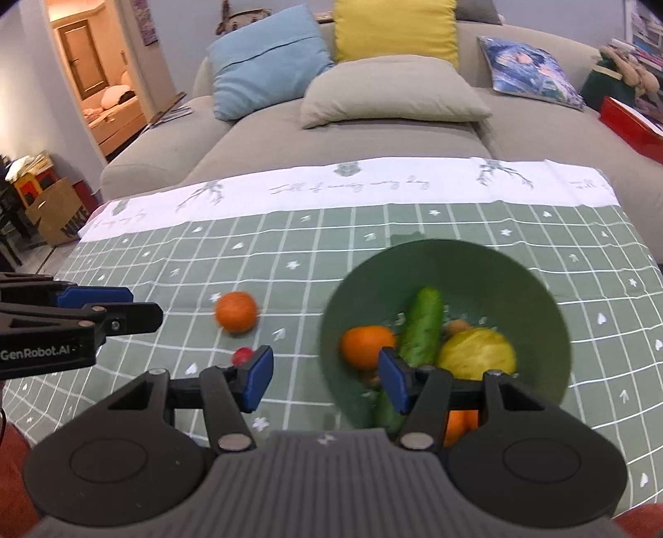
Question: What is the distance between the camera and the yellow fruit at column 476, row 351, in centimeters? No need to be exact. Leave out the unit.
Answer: 21

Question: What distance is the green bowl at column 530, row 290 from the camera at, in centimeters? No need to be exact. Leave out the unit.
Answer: 23

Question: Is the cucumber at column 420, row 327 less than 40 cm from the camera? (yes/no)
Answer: yes

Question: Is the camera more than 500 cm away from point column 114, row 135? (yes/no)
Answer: no

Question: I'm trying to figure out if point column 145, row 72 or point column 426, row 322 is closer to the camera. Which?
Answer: point column 426, row 322

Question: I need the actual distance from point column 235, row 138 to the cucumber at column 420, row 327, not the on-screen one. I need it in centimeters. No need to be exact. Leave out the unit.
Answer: 76

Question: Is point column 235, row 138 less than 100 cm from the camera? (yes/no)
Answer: yes

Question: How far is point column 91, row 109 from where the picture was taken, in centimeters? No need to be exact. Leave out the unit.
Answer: 299

